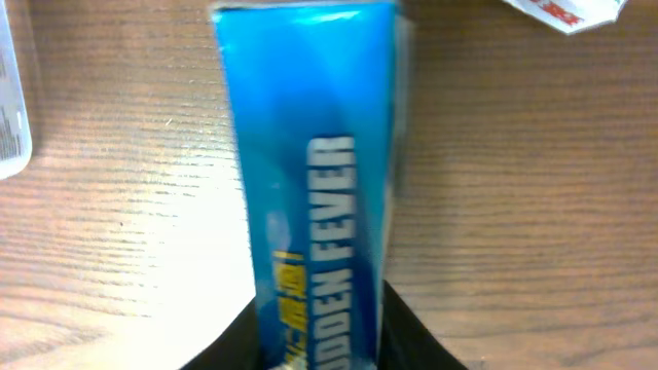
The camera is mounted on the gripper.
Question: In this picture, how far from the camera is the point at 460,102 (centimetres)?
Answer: I'd estimate 14.4 centimetres.

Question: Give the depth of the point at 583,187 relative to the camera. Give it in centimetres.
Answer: Somewhere near 15.3 centimetres.

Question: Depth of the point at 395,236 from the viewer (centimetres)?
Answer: It's roughly 16.5 centimetres from the lens.

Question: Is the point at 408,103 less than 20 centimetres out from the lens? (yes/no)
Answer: Yes

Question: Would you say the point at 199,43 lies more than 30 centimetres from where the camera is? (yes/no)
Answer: No

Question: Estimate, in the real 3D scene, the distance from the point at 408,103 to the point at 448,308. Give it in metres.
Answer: Looks like 0.110 metres.

